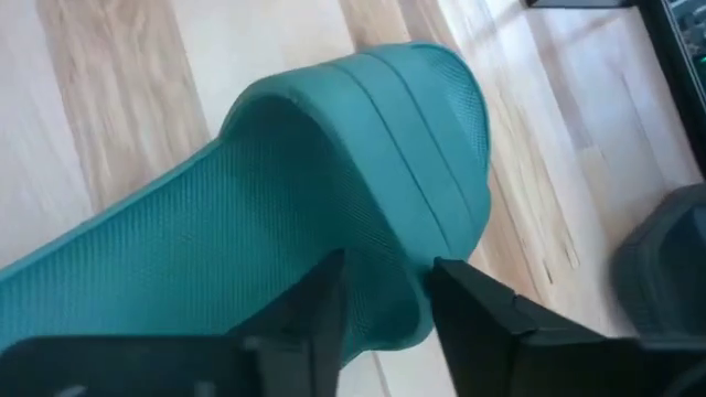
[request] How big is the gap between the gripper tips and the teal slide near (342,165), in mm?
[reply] approx 32mm
